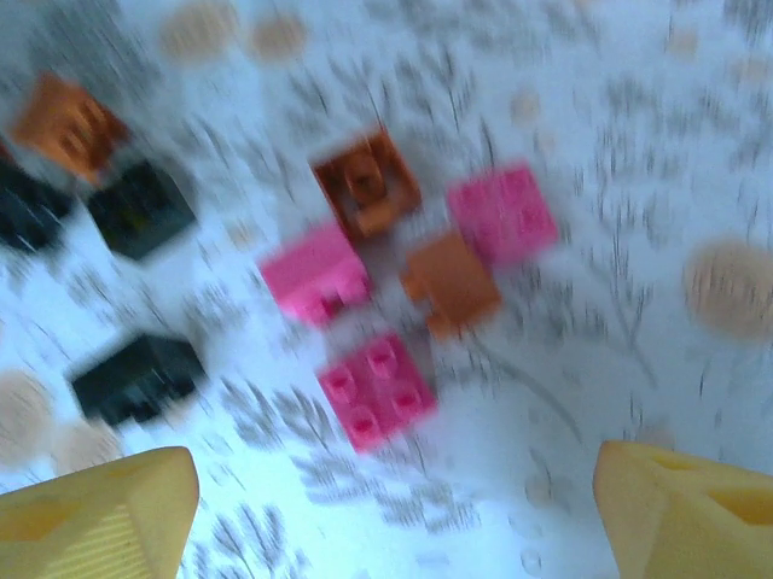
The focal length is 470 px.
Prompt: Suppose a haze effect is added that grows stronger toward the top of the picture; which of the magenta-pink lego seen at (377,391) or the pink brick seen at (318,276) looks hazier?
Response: the pink brick

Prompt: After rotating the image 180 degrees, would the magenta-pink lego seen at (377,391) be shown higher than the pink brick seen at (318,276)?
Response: yes

